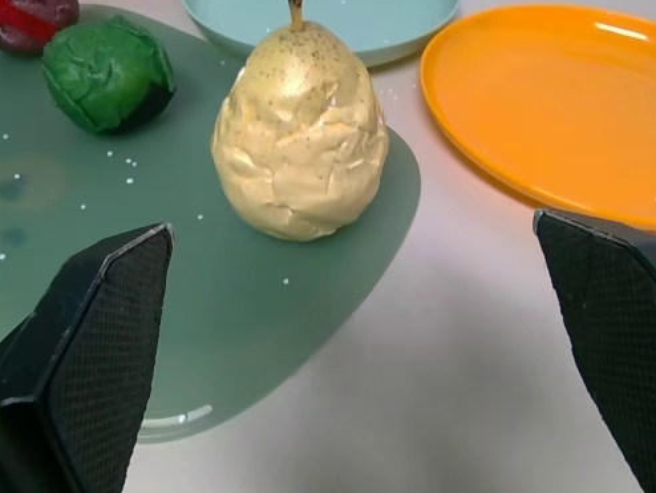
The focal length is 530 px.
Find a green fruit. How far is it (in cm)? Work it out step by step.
Location: (106, 69)
Edges: (51, 94), (166, 56)
Span in pixels = √((166 − 51)² + (94 − 56)²) = 121 px
True span ≈ 5.7 cm
Depth = focal length × true span / span in pixels = 530 × 5.7 / 121 = 25.0 cm
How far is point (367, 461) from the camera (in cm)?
16.7
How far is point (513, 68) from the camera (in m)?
0.321
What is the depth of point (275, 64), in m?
0.178
